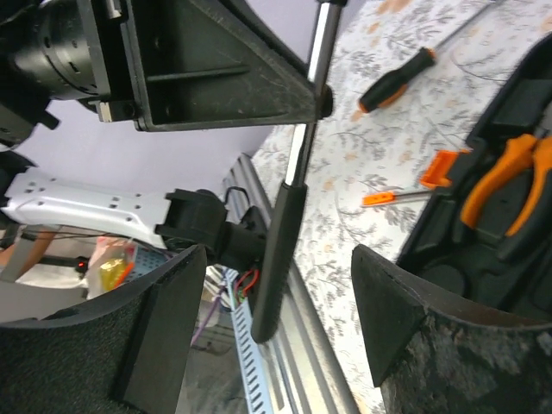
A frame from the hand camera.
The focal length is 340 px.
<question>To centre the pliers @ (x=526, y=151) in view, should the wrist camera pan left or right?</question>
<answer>right</answer>
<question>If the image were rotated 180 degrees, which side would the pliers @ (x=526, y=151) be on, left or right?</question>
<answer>left</answer>
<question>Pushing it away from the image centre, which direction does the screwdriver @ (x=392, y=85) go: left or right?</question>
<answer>right</answer>
